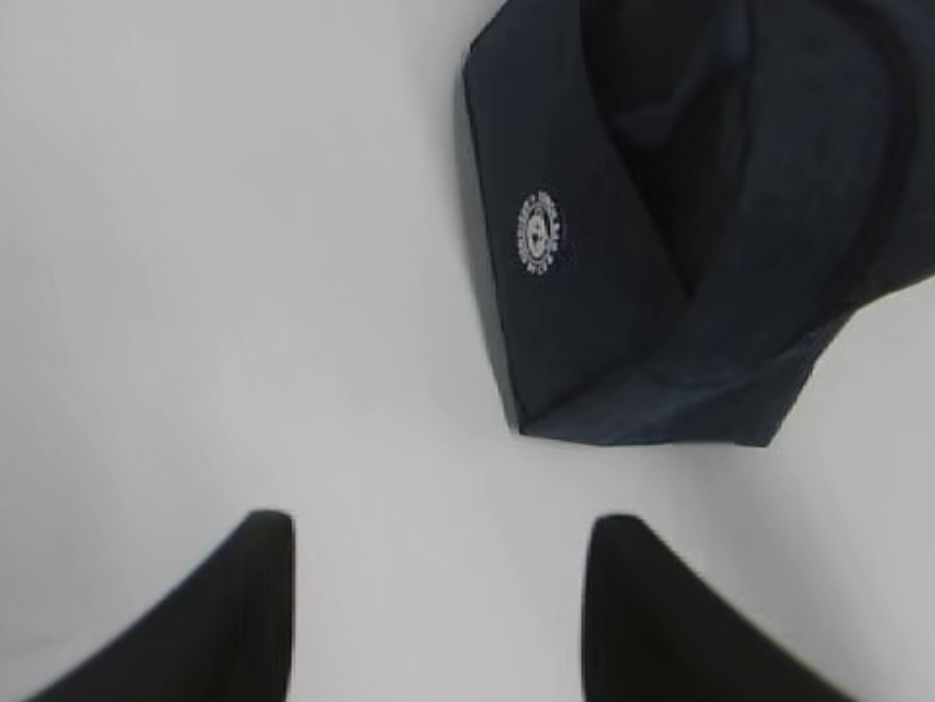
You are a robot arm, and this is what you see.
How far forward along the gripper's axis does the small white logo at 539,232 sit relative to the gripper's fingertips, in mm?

~267 mm.

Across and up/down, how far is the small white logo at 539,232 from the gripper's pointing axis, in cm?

Right 4.2 cm; down 3.6 cm.

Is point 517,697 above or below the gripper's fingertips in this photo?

Below.

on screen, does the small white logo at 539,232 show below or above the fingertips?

Above.

